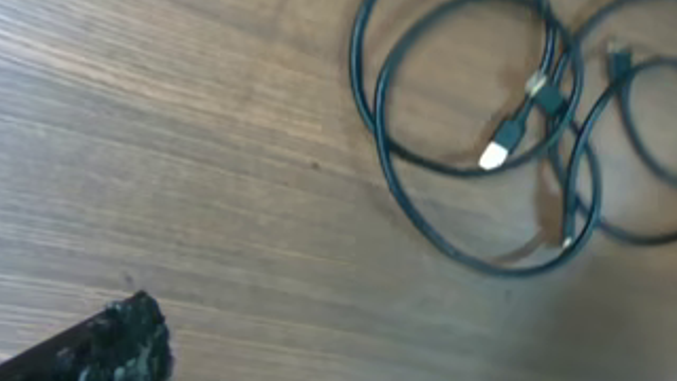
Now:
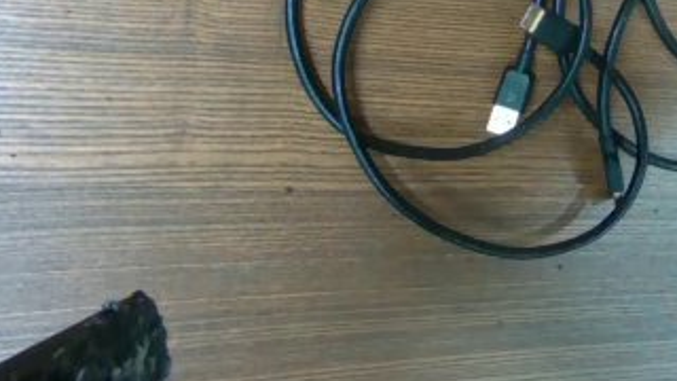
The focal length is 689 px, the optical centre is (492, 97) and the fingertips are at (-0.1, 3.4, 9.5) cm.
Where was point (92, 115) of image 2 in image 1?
[184, 61]
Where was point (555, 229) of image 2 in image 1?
[511, 259]
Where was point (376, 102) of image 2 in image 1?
[401, 116]
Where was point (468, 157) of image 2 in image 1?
[459, 180]
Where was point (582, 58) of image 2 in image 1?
[565, 126]
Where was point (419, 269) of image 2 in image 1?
[399, 262]
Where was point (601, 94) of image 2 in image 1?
[573, 158]
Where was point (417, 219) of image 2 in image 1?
[414, 217]
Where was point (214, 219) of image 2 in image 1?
[251, 172]
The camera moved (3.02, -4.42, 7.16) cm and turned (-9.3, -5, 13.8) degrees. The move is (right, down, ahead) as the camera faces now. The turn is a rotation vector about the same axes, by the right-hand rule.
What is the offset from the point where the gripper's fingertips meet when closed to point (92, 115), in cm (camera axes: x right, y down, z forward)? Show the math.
Same point in image 1: (184, 61)
Lens distortion: small
Without the rotation = (184, 61) rotated by (9.3, 5, -13.8) degrees = (237, 18)
Parallax in x = 237 − 92 = 145 px
Pixels from centre = 237 − 492 = -255 px
Depth = (focal length × move right − pixels from centre × move ahead) ÷ parallax = (689 × 3.02 − (-255) × 7.16) ÷ 145 = (2080.78 − (-1825.8)) ÷ 145 = 3906.58 ÷ 145 = 26.9 cm
Right of the camera ≈ -15.8 cm
Down from the camera ≈ 0.7 cm
Offset = (right, down, depth) − fingertips = (-15.8, 0.7, 26.9) − (-0.1, 3.4, 9.5) = (-15.7, -2.7, 17.4) cm
Between the fingers? no
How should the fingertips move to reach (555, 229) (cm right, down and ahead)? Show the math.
Same point in image 1: (511, 259)
Lens distortion: small
Without the rotation = (511, 259) rotated by (9.3, 5, -13.8) degrees = (594, 130)
Parallax in y = 130 − 229 = -99 px
Pixels from centre = 130 − 97 = 33 px
Depth = (focal length × move down − pixels from centre × move ahead) ÷ parallax = (689 × (-4.42) − 33 × 7.16) ÷ (-99) = (-3045.38 − 236.28) ÷ (-99) = -3281.66 ÷ (-99) = 33.1 cm
Right of the camera = (x − centre x) × depth ÷ focal length = (555 − 492) × 33.1 ÷ 689 = 3.0 cm
Down from the camera = (y − centre y) × depth ÷ focal length = (229 − 97) × 33.1 ÷ 689 = 6.3 cm
Offset = (right, down, depth) − fingertips = (3.0, 6.3, 33.1) − (-0.1, 3.4, 9.5) = (3.1, 2.9, 23.6) cm
Between the fingers? no
